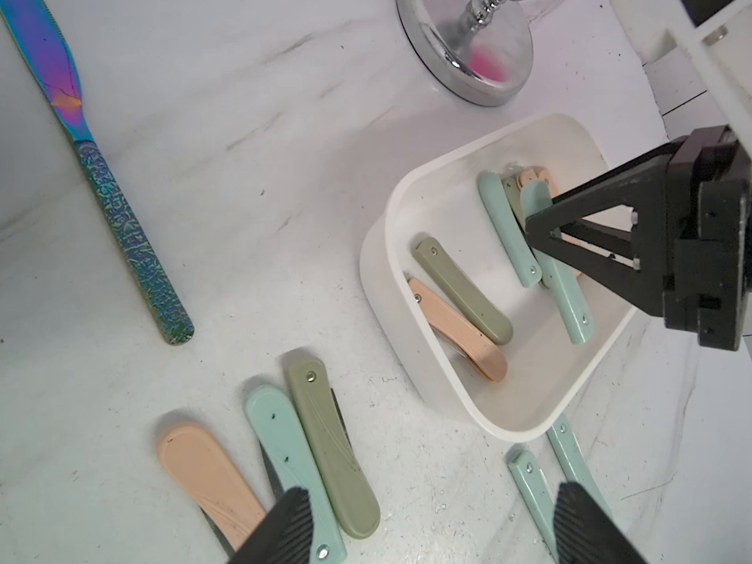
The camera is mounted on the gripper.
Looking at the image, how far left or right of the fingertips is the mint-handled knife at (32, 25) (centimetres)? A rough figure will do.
Roughly 19 cm to the left for the mint-handled knife at (32, 25).
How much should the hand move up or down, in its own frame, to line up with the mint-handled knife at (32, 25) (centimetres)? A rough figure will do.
In the gripper's frame, the vertical correction needed to align with the mint-handled knife at (32, 25) is 10 cm up.
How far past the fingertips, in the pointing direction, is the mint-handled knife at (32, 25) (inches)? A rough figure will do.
That'd be 7 in.
